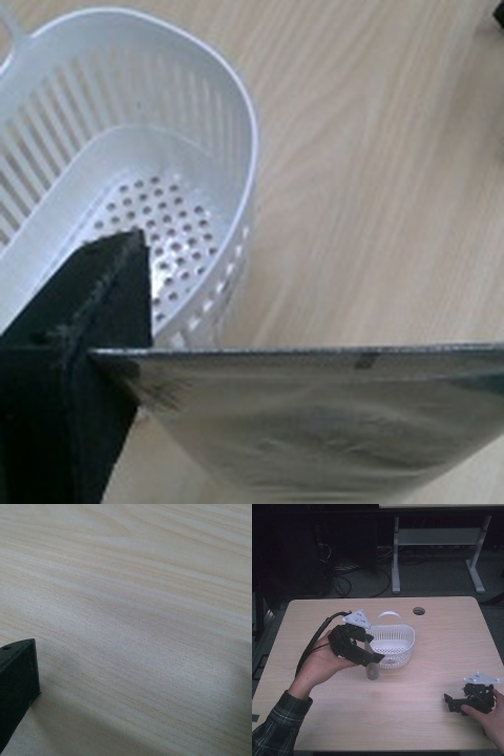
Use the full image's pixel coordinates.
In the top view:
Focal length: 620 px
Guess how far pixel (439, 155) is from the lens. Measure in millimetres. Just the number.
341

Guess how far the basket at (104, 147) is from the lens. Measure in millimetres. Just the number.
316

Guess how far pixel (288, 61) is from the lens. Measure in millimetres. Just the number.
371

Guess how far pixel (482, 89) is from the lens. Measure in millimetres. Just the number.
360

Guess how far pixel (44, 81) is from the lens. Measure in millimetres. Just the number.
262

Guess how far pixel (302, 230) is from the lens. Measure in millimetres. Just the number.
322

